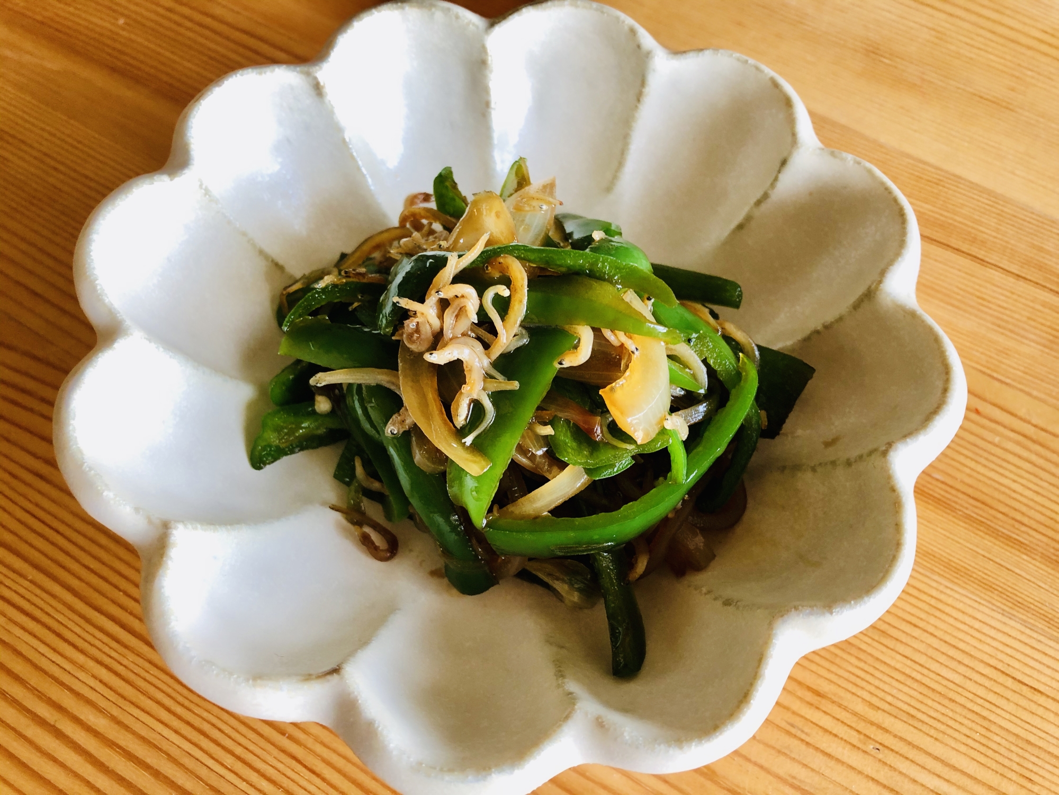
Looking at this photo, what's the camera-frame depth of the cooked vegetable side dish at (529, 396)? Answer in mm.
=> ~152 millimetres
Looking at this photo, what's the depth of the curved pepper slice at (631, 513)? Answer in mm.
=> ~158 millimetres
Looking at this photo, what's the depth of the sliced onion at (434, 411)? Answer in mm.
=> ~153 millimetres
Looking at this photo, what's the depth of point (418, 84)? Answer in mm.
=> ~203 millimetres
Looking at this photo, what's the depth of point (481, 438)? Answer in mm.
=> ~153 millimetres
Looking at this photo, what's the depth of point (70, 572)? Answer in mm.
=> ~184 millimetres
